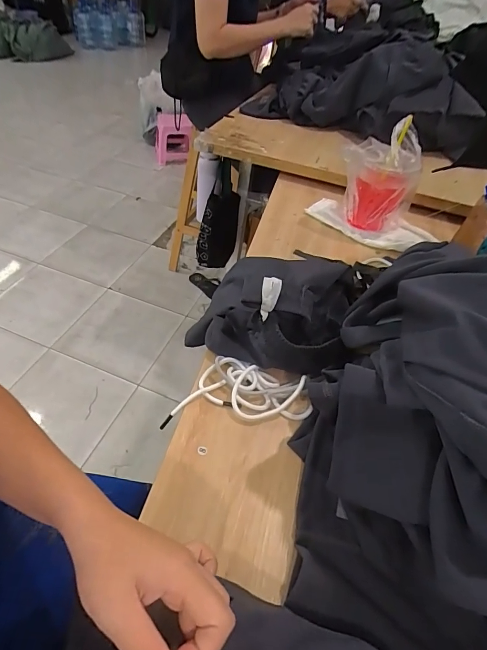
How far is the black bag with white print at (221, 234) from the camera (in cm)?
126.7
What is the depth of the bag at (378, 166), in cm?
74.2
